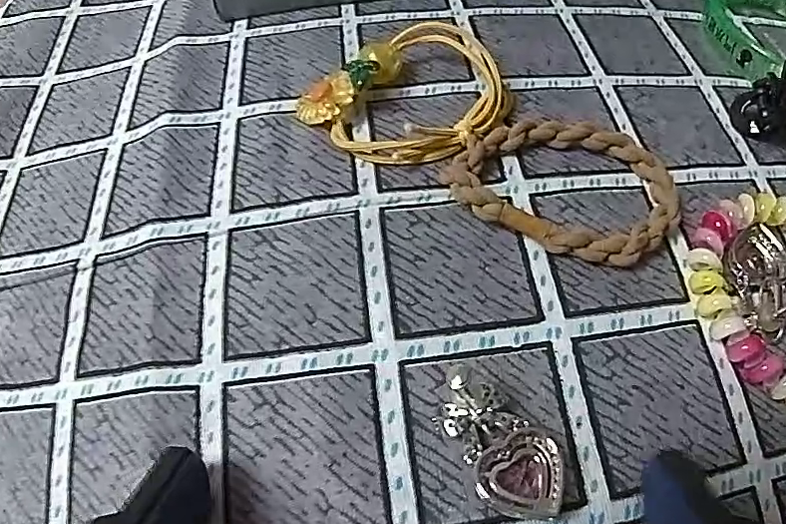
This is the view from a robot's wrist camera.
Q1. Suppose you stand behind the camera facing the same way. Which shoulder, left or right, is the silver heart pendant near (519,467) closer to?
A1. right

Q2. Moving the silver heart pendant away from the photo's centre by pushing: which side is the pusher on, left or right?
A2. left

